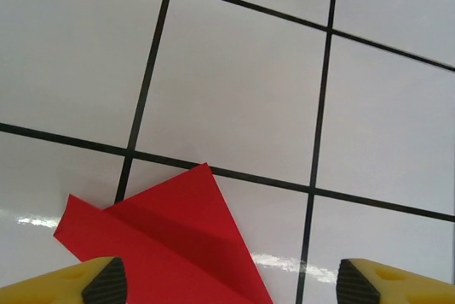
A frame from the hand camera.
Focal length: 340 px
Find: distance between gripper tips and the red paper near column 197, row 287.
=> Approximately 0.077 metres
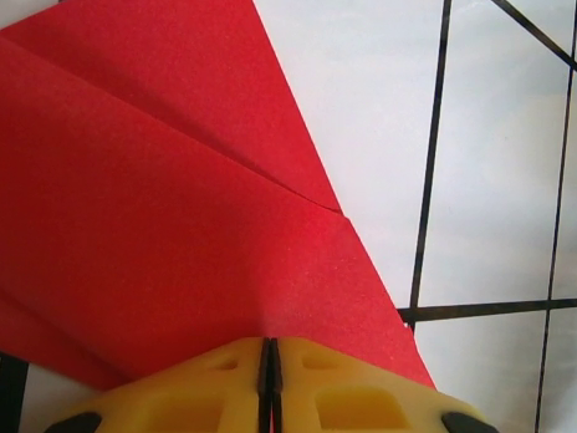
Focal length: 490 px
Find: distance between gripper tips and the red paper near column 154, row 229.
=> Approximately 0.037 metres
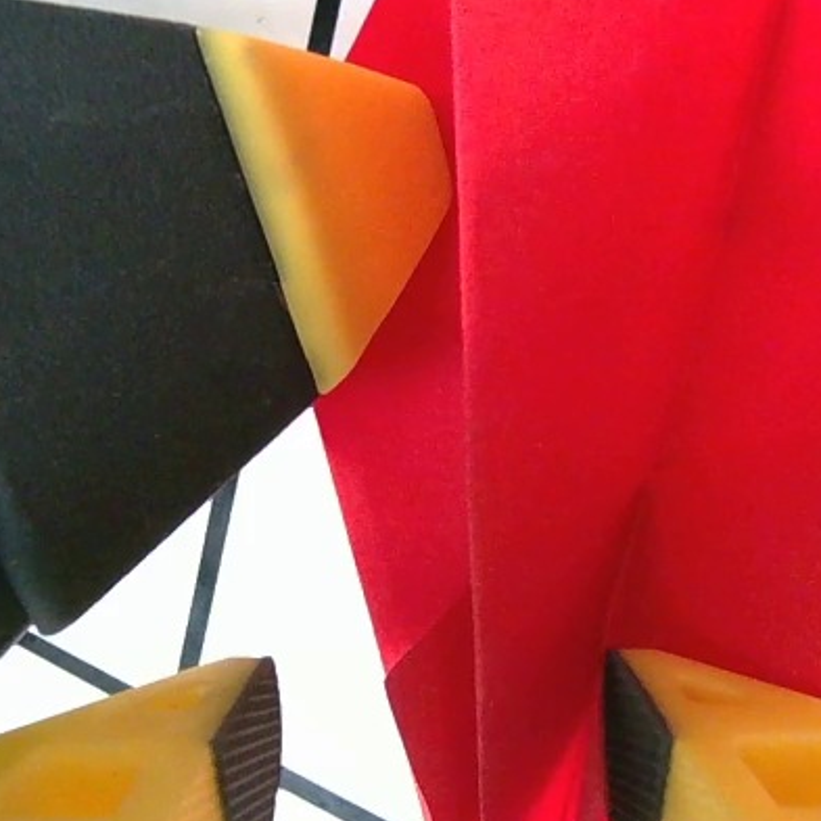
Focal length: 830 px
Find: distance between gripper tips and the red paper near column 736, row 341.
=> Approximately 0.053 metres
